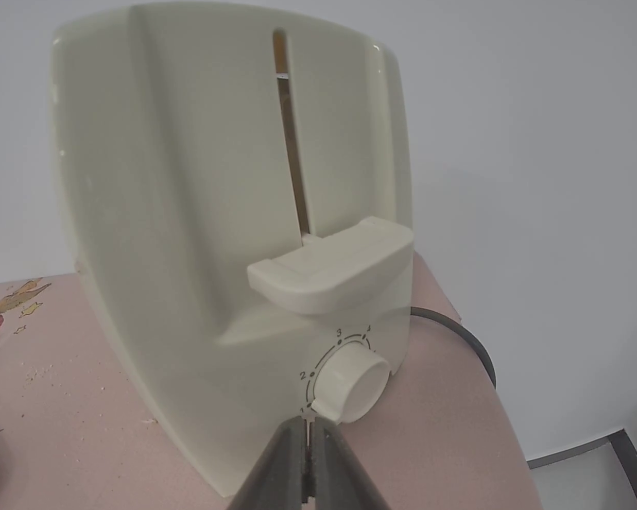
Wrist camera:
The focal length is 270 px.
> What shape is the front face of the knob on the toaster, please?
Round
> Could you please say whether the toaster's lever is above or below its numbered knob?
The lever is above the numbered knob.
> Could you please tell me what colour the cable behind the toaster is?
The cable is dark grey.
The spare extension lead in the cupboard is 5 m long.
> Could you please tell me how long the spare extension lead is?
5 m
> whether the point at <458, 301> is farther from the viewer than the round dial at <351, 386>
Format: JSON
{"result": true}
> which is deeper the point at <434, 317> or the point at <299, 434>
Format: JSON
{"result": "point at <434, 317>"}
